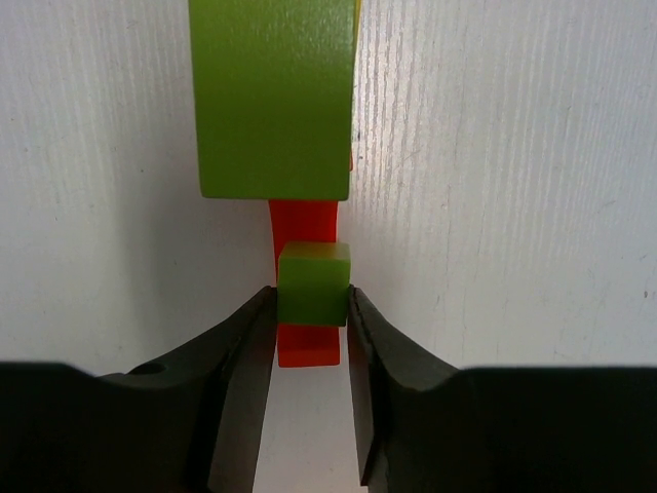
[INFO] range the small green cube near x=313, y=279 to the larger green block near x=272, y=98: 0.084 m
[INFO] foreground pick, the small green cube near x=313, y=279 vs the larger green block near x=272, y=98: the larger green block
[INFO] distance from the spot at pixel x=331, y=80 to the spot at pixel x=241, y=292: 0.127 m
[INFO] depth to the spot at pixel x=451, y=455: 0.043 m
